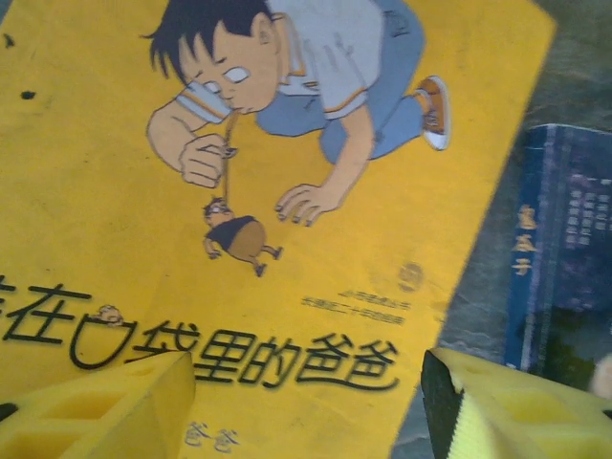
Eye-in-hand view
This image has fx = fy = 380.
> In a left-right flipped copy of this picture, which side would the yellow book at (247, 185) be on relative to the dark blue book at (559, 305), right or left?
right
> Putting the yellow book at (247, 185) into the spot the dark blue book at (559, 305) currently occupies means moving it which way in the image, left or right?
right
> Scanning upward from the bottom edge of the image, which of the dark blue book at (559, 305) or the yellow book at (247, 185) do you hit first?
the dark blue book
